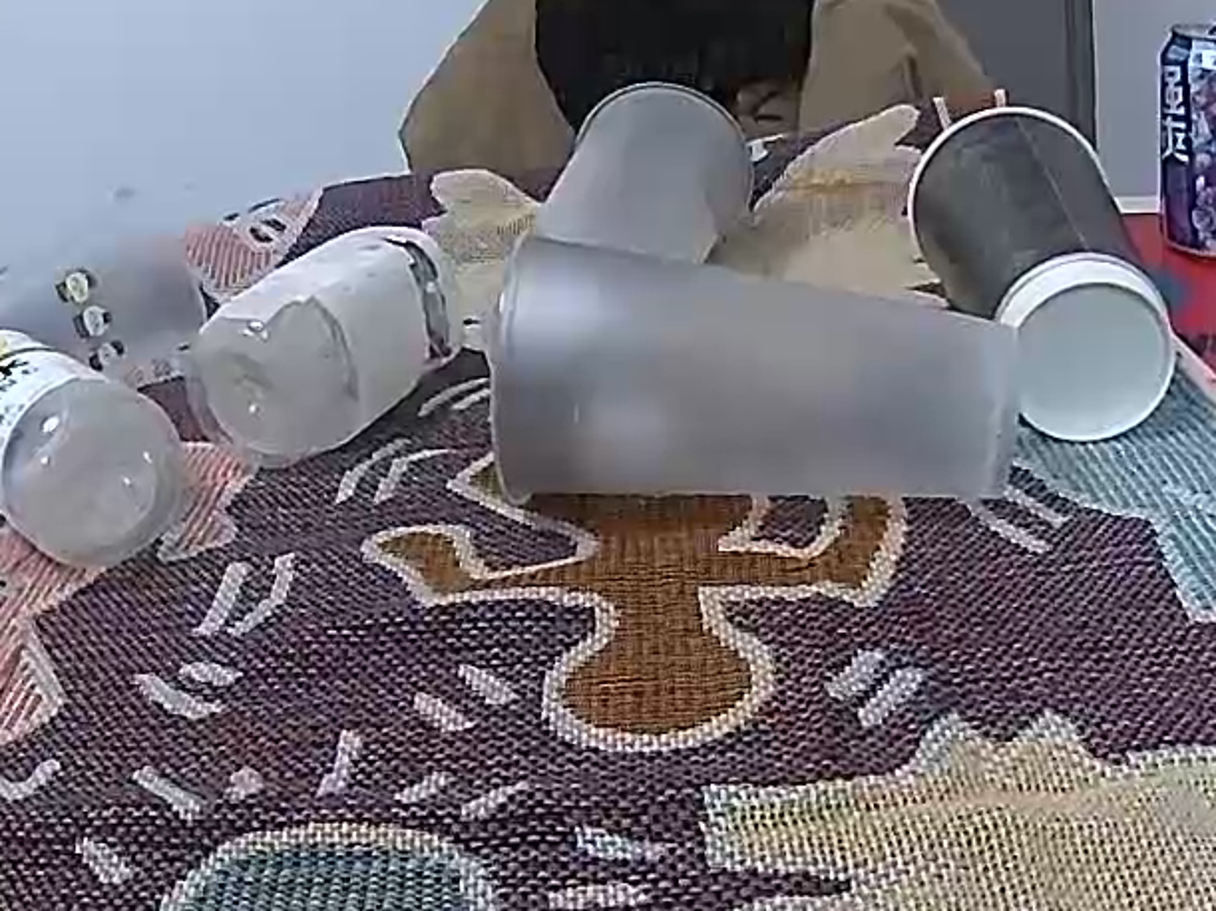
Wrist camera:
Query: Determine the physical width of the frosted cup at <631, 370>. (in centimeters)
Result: approx. 6.4 centimeters
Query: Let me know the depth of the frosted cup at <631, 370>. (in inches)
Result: approx. 13.6 inches
